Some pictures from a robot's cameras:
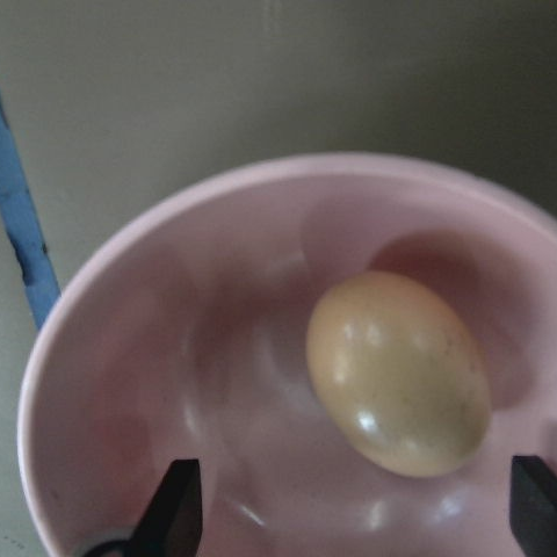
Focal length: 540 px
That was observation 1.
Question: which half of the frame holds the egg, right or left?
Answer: Right

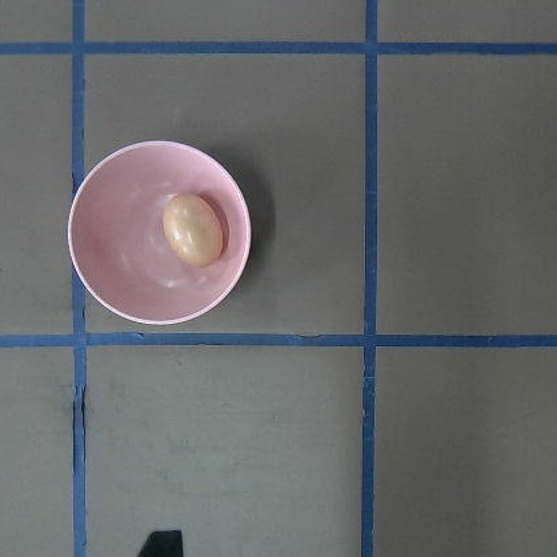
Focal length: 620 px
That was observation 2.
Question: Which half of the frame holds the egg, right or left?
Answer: Left

